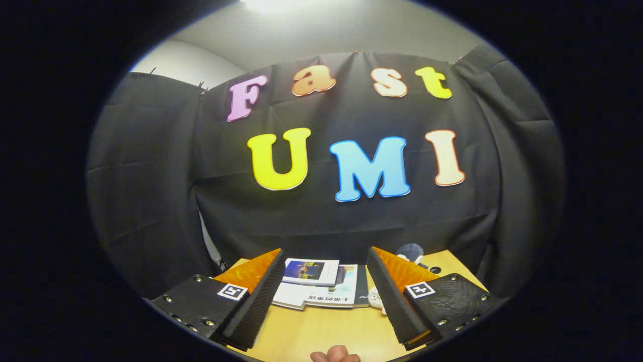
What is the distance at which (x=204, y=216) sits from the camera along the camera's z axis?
914 millimetres

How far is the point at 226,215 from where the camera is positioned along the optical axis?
874 mm

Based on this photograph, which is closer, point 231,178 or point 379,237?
point 379,237

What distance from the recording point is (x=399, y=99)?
658 millimetres

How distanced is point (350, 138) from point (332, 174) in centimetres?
21.1

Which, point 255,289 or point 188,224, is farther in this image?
point 188,224

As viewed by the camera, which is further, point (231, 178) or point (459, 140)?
point (231, 178)

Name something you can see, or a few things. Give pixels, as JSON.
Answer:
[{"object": "table", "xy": [321, 332]}]

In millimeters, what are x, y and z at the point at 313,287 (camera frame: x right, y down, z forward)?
(-46, 414, 490)

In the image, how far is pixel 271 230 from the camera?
0.829 metres

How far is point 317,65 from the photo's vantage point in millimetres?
708

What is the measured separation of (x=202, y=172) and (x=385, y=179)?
1129mm

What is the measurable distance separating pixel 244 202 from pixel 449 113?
126.8cm

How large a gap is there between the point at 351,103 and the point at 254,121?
54.0cm

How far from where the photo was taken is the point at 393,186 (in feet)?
2.320

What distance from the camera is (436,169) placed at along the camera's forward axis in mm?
660

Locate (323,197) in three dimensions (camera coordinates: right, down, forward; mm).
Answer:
(-12, 55, 766)

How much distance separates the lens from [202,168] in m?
0.885
